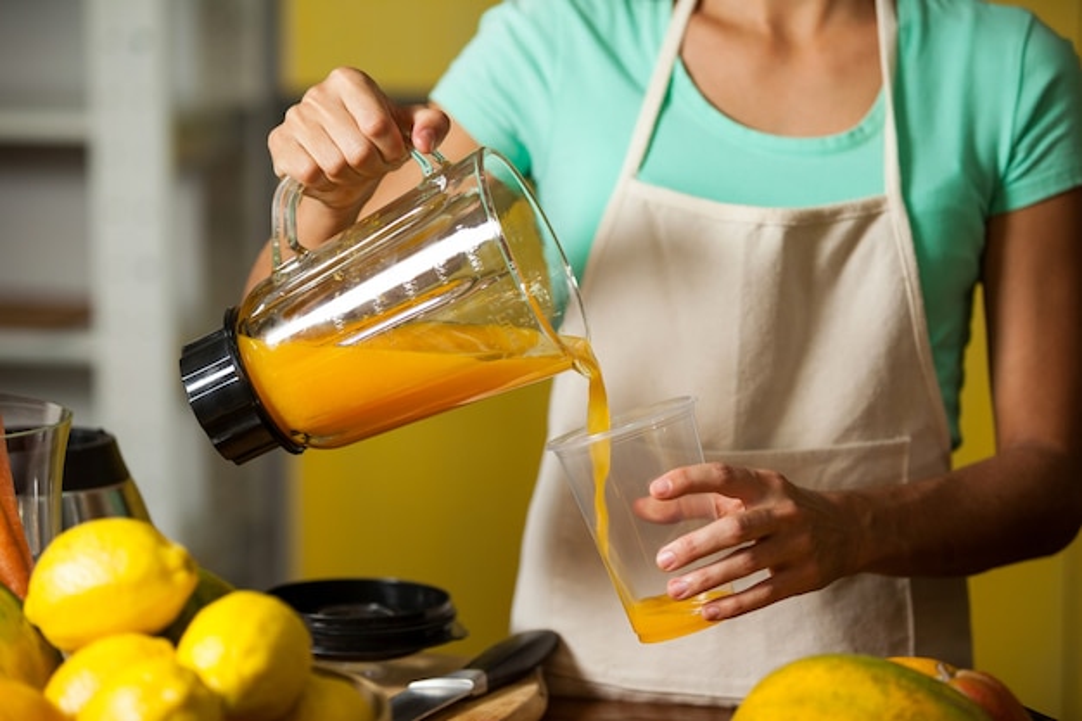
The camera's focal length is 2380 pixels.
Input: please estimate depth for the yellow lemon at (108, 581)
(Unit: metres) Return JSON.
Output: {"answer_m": 1.2}
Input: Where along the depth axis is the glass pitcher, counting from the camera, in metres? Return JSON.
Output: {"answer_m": 1.4}
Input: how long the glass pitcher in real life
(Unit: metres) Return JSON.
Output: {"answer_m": 0.2}
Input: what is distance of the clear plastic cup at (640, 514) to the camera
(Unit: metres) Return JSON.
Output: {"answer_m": 1.4}
